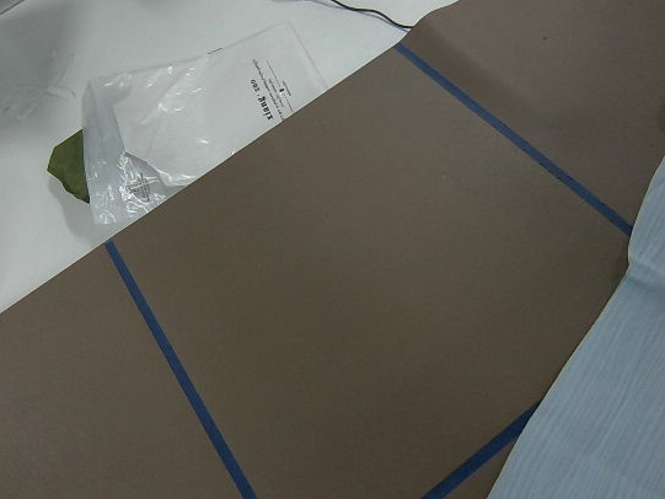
Q: Does the camera see the spot at pixel (x=309, y=22) from a shorter distance than the spot at pixel (x=435, y=359)? Yes or no?
A: no
Q: the depth at the spot at pixel (x=84, y=306)?
A: 589 mm
Q: Out of the spot at pixel (x=382, y=226) and the spot at pixel (x=100, y=32), which one is the farther away?
A: the spot at pixel (x=100, y=32)
Q: Depth of the spot at pixel (x=41, y=175) from the viewer?
A: 832 mm
Q: Along the viewing direction, how far away is the spot at pixel (x=547, y=440)?
A: 451 mm
